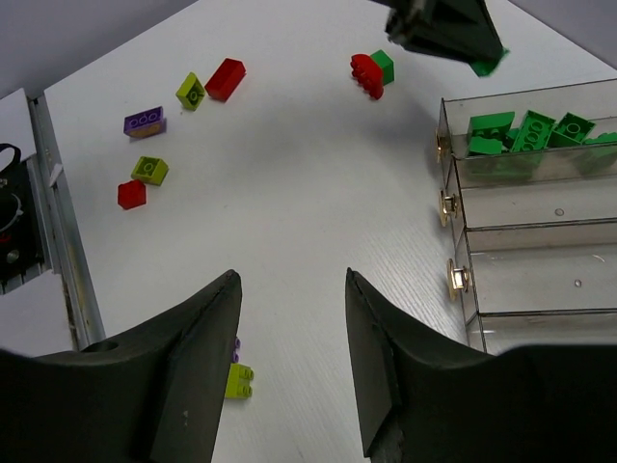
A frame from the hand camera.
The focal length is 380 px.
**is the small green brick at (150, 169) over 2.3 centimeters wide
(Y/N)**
Y

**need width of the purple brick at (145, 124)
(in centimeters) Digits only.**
4

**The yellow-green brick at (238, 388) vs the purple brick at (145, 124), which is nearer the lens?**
yellow-green brick

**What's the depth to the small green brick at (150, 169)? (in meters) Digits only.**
0.53

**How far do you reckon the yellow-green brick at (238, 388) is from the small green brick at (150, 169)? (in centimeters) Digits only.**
33

